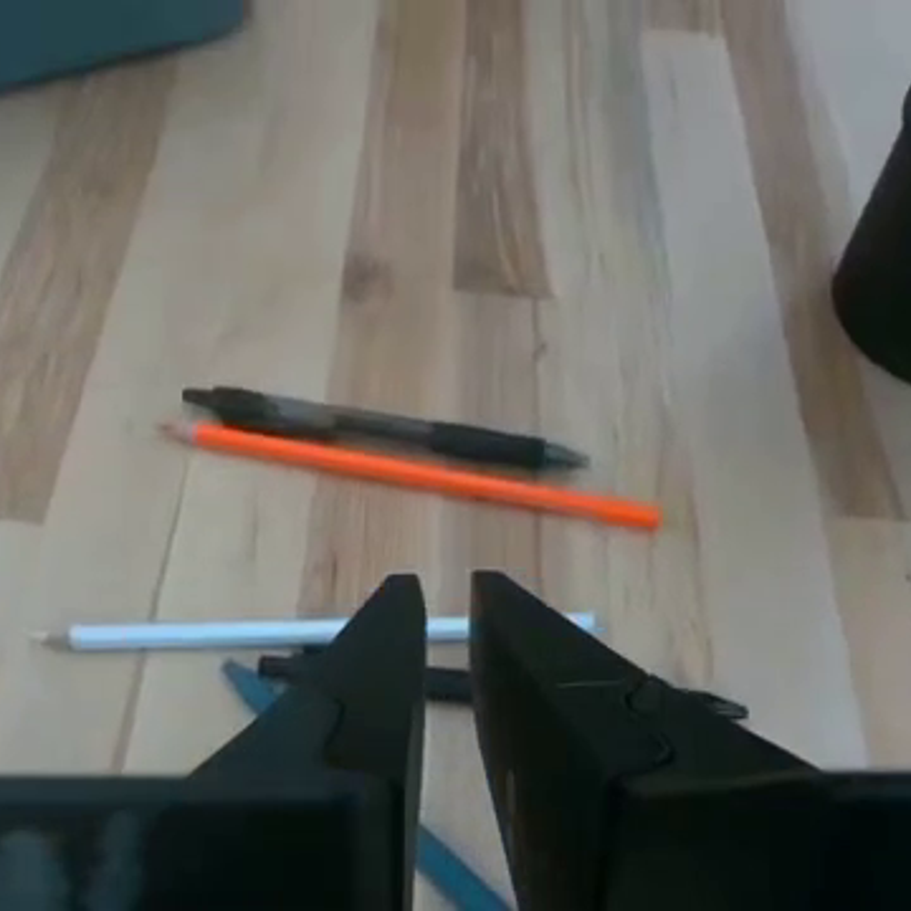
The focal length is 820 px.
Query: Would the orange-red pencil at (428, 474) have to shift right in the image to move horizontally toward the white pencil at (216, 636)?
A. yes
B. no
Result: B
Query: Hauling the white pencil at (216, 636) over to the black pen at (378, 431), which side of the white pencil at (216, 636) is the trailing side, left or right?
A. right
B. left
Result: B
